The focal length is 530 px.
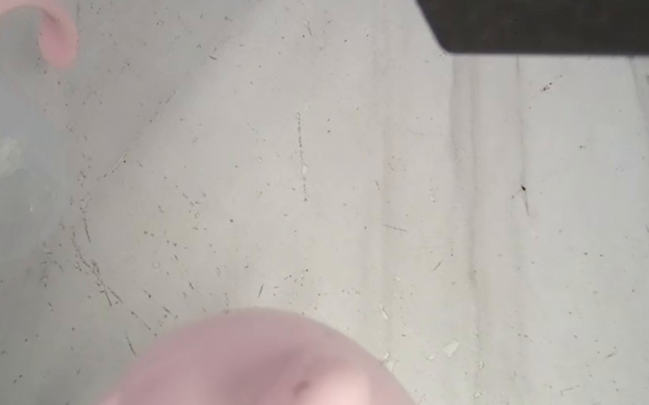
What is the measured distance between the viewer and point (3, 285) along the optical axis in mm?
258

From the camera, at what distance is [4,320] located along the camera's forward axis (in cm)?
25.2

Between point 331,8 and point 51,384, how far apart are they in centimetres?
27.4

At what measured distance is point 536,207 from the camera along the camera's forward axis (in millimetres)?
338

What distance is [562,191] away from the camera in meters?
0.346

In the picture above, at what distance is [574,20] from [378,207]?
0.237 meters

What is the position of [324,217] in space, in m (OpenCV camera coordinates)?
(-0.002, 0.009, 0.308)

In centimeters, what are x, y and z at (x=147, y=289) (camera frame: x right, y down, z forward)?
(-9.5, 4.4, 27.3)

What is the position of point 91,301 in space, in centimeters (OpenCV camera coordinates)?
(-12.2, 4.9, 26.4)

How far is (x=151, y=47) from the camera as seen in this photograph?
12.96 inches

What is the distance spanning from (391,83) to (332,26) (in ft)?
0.176

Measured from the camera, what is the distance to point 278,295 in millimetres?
286

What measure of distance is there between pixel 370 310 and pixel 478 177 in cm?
10.6

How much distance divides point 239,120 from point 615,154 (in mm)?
238

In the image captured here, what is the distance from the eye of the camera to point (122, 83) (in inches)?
12.43

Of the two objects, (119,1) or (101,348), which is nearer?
(101,348)

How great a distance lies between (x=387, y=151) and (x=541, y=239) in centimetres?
10.2

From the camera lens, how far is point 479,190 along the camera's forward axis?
0.335m

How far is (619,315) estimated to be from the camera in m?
0.321
